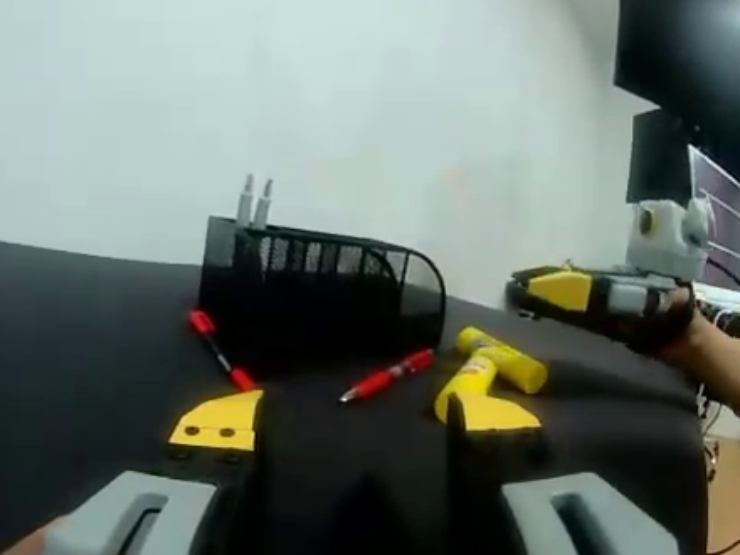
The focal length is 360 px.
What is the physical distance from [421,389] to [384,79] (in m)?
0.693

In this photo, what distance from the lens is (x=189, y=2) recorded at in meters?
0.406

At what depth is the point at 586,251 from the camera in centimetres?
182.6

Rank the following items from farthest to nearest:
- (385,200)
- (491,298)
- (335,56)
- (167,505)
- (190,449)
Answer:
(491,298)
(385,200)
(335,56)
(190,449)
(167,505)

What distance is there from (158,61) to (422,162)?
0.643 meters

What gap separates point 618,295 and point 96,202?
0.645m

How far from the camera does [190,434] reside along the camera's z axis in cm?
7.5

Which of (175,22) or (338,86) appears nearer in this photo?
(175,22)

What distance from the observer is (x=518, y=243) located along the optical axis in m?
1.261

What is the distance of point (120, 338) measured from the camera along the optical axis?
0.723 ft

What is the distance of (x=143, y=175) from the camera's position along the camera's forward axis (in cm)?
46.2

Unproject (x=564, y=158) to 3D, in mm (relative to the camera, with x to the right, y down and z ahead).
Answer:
(897, -519, 1394)

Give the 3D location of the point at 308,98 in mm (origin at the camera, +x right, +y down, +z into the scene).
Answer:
(-118, -342, 616)

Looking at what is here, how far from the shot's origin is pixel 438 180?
2.959 ft

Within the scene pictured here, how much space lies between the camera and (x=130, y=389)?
0.547 ft

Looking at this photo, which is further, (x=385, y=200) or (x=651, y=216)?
(x=385, y=200)

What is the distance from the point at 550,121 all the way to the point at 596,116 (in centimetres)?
72.9

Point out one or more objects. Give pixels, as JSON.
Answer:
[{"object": "black tabletop", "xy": [4, 338]}, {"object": "yellow glue stick", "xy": [500, 362]}, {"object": "black mesh holder", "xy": [318, 296]}]
